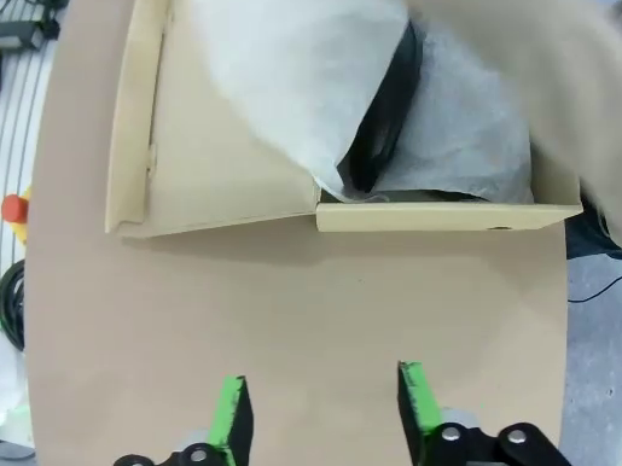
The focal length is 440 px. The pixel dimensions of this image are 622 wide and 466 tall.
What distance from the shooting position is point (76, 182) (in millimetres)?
442

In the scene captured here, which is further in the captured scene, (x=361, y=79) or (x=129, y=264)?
(x=129, y=264)

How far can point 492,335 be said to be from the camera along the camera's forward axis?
404mm

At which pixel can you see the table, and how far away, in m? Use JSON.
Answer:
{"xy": [303, 308], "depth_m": 0.414}

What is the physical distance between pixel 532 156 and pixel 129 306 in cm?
42.0

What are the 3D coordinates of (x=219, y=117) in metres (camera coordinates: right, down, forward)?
(-0.096, -0.120, 0.443)

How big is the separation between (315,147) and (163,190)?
191 millimetres

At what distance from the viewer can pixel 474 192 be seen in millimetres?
354

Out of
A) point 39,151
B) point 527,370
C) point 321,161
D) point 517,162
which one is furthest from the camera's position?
point 39,151

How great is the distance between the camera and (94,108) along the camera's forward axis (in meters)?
0.452

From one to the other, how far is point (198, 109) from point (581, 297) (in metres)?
1.379

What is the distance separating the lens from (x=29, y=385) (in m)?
0.414

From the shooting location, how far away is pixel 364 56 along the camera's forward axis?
0.326 meters

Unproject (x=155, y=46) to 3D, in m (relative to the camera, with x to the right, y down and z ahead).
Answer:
(-0.176, -0.210, 0.444)

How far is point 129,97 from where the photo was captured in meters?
0.414

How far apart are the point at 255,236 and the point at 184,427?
20.9cm

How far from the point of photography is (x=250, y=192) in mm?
431

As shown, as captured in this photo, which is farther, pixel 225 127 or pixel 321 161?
pixel 225 127
